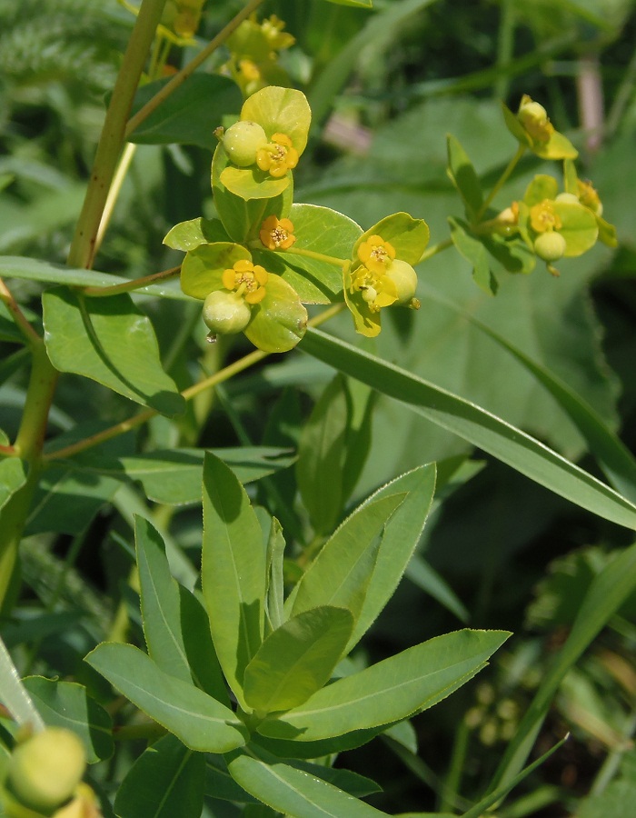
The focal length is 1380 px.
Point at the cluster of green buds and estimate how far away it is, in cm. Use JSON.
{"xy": [279, 254], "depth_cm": 17.4}
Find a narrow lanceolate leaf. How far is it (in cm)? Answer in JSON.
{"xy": [232, 571], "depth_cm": 17.8}
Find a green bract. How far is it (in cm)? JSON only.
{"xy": [273, 124], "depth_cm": 16.8}
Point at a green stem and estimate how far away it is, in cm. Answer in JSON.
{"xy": [184, 394], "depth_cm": 19.6}
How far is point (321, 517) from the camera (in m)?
0.220
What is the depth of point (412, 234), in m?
0.174
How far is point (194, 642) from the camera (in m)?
0.181
